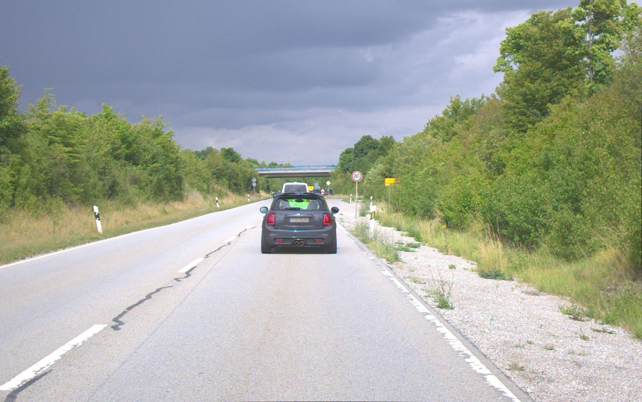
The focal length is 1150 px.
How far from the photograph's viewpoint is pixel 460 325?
1313 cm

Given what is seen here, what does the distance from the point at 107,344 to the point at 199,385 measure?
8.29 ft

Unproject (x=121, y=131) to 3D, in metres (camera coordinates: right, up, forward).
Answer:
(-12.00, 3.95, 69.80)

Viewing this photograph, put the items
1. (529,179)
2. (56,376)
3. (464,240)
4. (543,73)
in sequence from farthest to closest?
(543,73) > (464,240) > (529,179) > (56,376)

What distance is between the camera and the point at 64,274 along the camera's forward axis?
66.8 ft

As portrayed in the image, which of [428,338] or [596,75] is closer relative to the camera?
[428,338]

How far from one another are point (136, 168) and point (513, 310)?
192 feet

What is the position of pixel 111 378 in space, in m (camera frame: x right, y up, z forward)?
(-1.66, -1.45, 9.21)

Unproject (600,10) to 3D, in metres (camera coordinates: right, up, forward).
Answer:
(9.96, 6.54, 40.60)

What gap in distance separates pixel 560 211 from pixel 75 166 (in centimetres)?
3274

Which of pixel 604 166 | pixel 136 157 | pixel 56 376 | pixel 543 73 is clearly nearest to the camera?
pixel 56 376

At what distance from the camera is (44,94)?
148ft

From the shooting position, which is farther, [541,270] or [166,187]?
[166,187]

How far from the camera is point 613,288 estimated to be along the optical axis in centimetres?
1813

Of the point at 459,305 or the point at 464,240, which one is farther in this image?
the point at 464,240

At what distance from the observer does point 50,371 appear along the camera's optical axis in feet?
31.5

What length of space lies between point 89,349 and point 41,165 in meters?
35.0

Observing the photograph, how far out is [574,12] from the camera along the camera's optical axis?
151ft

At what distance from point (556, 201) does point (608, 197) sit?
3075mm

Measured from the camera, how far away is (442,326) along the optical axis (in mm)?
12828

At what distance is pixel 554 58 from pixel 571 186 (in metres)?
22.2

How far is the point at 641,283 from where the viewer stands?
17.1 meters

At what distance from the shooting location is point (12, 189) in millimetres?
40726
